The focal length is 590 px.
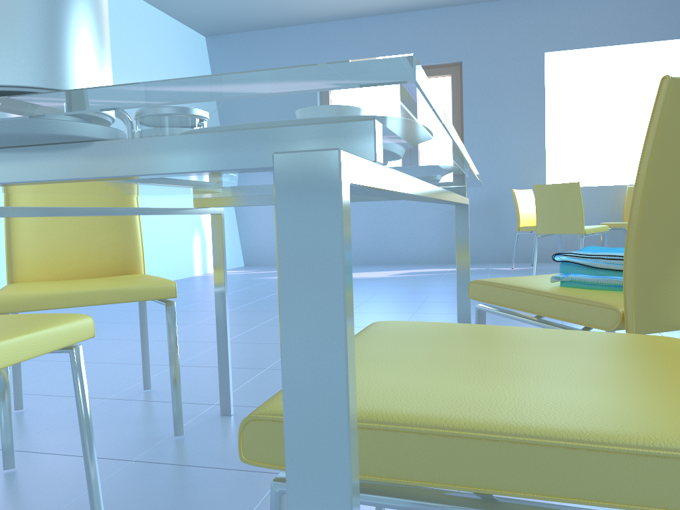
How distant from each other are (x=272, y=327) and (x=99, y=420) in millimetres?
1299

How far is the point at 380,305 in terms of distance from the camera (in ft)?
11.0

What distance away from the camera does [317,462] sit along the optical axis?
10.6 inches

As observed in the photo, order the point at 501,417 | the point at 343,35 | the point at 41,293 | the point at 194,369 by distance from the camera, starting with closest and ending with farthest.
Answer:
the point at 501,417 → the point at 41,293 → the point at 194,369 → the point at 343,35

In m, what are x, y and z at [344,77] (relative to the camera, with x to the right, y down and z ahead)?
(0.00, -0.08, 0.25)

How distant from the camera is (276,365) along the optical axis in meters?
2.09

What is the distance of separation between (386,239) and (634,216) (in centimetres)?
517

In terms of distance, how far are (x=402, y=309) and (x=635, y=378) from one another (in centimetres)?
269

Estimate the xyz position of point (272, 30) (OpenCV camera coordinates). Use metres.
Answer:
(-0.71, -2.35, 6.18)

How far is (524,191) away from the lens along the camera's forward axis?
17.3 ft

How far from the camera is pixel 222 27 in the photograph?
20.0ft

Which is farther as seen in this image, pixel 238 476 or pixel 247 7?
pixel 247 7

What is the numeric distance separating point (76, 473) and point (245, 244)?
5.26 metres

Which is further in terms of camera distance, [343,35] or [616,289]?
[343,35]

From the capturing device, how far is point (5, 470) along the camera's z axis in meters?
1.27

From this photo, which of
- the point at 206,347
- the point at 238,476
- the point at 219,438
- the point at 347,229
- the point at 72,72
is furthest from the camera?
the point at 206,347

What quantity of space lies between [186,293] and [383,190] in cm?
407

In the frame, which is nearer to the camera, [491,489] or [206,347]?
[491,489]

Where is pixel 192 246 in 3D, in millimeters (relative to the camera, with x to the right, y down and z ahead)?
(-1372, -77, 5495)

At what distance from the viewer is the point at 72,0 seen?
0.38 metres

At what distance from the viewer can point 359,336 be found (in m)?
0.70

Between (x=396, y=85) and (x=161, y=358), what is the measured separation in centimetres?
218

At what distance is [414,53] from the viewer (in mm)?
5819
